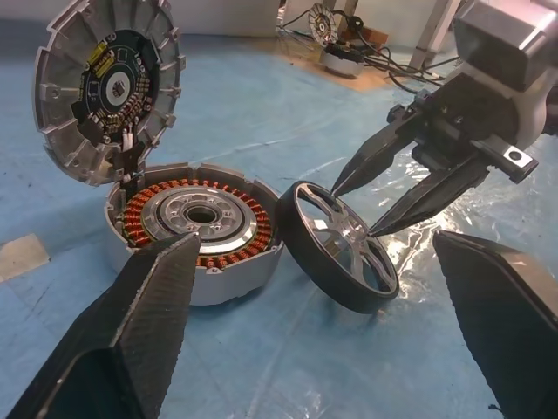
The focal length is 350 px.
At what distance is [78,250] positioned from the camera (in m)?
0.181

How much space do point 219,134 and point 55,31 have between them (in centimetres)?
23.4

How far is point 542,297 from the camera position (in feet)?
0.205

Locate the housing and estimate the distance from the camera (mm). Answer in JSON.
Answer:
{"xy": [196, 223], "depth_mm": 171}

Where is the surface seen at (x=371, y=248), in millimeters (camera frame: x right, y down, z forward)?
(53, 21, 197)

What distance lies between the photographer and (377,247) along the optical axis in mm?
199

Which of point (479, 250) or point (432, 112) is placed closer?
point (479, 250)

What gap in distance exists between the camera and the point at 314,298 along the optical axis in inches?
7.78

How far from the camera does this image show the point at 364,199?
309 mm

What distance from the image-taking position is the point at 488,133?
18.4 cm

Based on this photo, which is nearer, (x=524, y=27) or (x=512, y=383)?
(x=512, y=383)

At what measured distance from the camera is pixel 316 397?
14.9cm

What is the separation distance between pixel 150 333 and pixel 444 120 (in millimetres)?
188

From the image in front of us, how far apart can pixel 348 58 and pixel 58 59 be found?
64.9 centimetres

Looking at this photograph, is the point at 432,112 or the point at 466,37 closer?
the point at 466,37

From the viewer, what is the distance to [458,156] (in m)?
0.196

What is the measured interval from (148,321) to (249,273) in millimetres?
93

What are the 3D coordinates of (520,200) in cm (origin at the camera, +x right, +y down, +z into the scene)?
(27.0, -1.2, 38.2)
